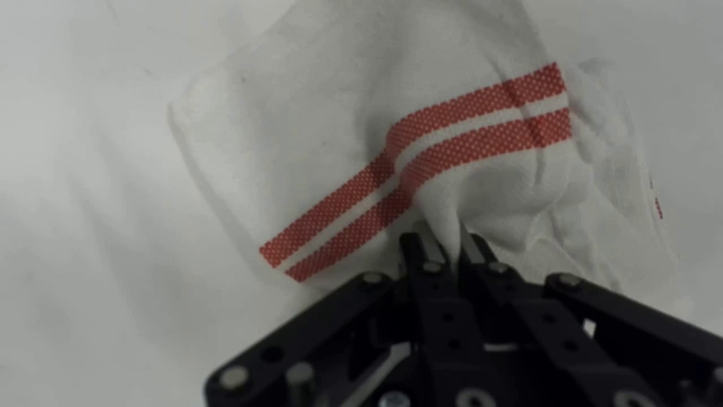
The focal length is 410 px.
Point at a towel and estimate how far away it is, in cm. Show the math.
Location: (397, 113)
Edges: (170, 124), (644, 161)
Size in pixels = sqrt((644 - 170)**2 + (161 - 124)**2) = 475 px
True size ~ 20.3 cm
Distance = focal length * true size / size in pixels = 410 * 20.3 / 475 = 17.5 cm
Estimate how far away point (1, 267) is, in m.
0.194
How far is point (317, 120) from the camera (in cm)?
17.4
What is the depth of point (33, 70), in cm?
17.3
